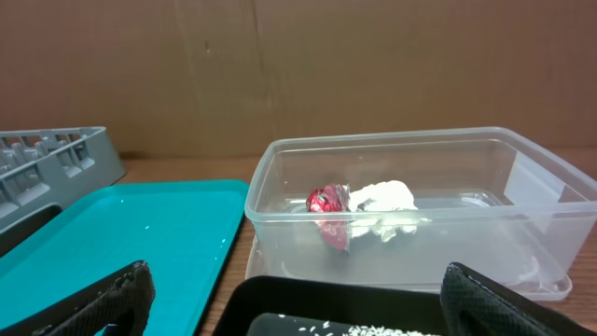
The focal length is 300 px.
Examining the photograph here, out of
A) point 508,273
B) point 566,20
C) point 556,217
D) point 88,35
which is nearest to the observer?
point 556,217

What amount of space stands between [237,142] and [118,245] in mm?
309

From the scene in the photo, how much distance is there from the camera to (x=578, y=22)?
1.527 ft

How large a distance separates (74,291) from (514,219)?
452 mm

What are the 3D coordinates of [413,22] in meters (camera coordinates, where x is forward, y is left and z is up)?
(0.498, -0.195, 0.238)

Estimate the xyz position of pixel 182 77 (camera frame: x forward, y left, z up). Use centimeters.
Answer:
(59.9, 22.6, 17.8)

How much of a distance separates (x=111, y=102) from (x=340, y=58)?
0.50m

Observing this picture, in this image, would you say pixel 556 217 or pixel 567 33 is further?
pixel 567 33

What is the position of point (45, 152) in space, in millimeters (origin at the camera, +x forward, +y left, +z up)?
(620, 519, 29)

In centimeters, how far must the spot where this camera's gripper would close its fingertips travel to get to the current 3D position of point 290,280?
18.9

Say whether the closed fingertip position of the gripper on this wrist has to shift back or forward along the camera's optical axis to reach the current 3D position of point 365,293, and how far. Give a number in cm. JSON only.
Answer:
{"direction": "forward", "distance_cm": 16.1}

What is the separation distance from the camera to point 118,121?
673 mm

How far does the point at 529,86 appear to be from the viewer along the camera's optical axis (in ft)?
1.69

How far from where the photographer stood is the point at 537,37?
0.48m

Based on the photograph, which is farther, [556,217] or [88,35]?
[88,35]

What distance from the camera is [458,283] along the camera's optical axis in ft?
0.28

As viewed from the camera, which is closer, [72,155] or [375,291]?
[375,291]

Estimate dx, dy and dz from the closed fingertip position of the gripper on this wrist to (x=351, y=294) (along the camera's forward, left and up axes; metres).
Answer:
(0.165, -0.048, -0.075)

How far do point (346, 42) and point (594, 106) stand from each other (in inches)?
17.31

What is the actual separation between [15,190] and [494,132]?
66.2cm

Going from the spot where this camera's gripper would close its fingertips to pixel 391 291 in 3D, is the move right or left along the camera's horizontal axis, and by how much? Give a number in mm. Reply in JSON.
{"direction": "right", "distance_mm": 80}

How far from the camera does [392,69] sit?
536 mm

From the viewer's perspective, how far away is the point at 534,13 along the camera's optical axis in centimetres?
46.8

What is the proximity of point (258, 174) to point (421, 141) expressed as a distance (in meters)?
0.23

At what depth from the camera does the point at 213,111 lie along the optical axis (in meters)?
0.62

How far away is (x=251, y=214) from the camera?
0.922ft

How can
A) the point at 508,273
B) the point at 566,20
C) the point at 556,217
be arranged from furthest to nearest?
the point at 566,20
the point at 508,273
the point at 556,217
